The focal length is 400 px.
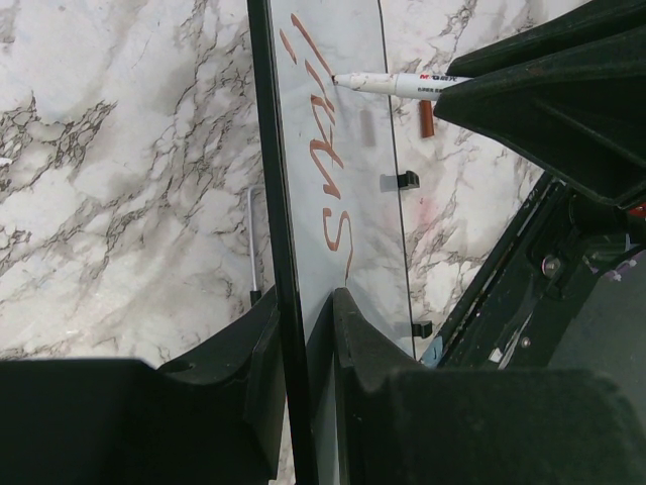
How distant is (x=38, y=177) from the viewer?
0.304m

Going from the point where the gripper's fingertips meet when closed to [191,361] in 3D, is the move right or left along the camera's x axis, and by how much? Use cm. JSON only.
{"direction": "left", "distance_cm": 1.9}

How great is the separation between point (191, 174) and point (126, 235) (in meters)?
0.074

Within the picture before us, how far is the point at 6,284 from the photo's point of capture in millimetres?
296

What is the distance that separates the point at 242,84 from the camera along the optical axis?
35.9cm

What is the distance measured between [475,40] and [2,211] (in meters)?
0.495

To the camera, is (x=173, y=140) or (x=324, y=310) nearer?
(x=324, y=310)

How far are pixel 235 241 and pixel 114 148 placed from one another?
125mm

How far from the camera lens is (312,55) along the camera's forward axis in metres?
0.148

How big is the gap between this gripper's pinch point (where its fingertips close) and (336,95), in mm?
94

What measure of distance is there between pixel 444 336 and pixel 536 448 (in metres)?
0.429

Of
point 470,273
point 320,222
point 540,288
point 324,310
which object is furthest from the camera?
point 540,288

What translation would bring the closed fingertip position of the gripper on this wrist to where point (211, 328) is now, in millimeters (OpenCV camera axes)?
(-94, 53, 197)

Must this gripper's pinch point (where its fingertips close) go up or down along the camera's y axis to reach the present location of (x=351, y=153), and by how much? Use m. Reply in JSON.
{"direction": "up", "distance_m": 0.067}

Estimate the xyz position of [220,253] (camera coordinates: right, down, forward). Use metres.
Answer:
(-0.093, 0.005, 0.350)

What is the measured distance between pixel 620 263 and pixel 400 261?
363 millimetres

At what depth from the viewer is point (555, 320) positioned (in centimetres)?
48.2

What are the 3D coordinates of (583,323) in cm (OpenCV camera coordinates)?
(32.9, 9.8, 49.9)

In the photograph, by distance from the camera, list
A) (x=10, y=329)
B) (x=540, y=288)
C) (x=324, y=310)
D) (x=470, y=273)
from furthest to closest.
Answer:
(x=540, y=288) → (x=470, y=273) → (x=10, y=329) → (x=324, y=310)

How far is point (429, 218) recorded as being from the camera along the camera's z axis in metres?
0.426

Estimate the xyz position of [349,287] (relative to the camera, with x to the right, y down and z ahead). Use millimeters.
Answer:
(10, 17, 170)

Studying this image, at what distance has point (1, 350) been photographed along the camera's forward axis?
11.58 inches

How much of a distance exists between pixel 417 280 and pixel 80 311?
313 millimetres

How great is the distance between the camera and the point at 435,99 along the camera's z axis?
0.538 feet

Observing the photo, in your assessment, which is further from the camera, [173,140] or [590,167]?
[173,140]

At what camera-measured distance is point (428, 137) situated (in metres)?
0.427

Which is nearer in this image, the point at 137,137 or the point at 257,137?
the point at 137,137
